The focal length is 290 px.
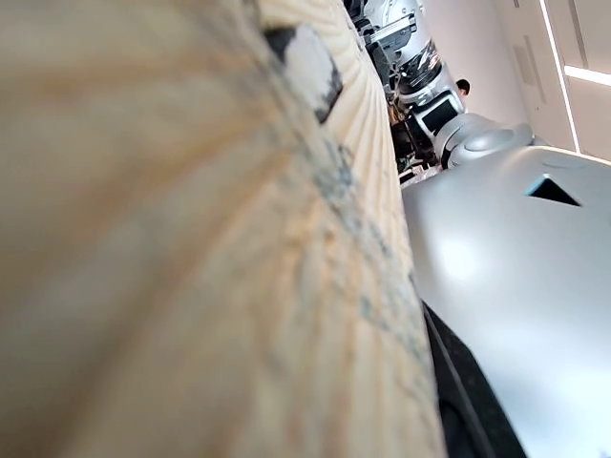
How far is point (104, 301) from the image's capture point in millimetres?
37

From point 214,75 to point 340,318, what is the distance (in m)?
0.058

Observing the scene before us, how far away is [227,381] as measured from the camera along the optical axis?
4.6 centimetres

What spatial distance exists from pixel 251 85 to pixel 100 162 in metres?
0.041

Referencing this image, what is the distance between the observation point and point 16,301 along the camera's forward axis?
0.114ft

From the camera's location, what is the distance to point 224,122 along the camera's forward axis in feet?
0.198

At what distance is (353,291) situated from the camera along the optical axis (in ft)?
0.233

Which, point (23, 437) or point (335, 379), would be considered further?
point (335, 379)

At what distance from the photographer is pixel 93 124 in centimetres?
4.3

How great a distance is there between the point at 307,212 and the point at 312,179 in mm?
12

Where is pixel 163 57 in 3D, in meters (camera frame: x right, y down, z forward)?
(-0.027, -0.034, 0.052)

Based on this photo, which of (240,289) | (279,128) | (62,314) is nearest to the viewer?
(62,314)

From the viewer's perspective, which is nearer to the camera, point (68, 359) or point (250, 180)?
point (68, 359)

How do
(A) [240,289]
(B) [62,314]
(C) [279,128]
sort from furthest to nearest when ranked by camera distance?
(C) [279,128], (A) [240,289], (B) [62,314]

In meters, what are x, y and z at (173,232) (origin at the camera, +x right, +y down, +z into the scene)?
(-0.023, -0.002, 0.048)

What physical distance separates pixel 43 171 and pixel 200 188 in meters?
0.021

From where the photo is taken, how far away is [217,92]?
60 mm

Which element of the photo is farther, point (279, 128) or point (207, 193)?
point (279, 128)

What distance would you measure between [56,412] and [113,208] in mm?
27

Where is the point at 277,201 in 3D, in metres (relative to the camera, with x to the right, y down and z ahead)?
(-0.008, -0.010, 0.066)

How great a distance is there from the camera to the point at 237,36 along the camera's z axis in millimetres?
67

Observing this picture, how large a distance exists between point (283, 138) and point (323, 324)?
4.8cm

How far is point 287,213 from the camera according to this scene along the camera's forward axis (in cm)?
6.7
